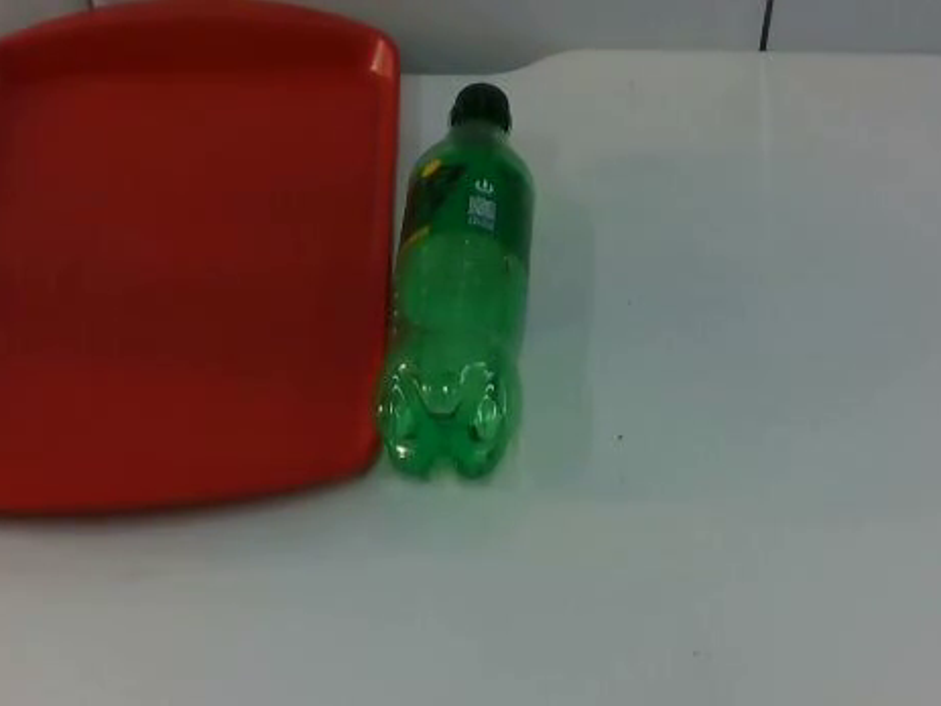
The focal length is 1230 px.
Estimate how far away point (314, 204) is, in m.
0.642
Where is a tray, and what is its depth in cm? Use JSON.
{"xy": [110, 241], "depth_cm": 63.1}
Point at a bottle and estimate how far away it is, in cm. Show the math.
Location: (458, 302)
Endpoints: (393, 277), (527, 286)
Size in pixels = sqrt((527 - 393)^2 + (286 - 277)^2) = 134 px
Actual size: about 5.8 cm
Depth = focal length * actual size / size in pixels = 1230 * 5.8 / 134 = 53.2 cm
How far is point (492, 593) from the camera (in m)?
0.478
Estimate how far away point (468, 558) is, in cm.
48.9
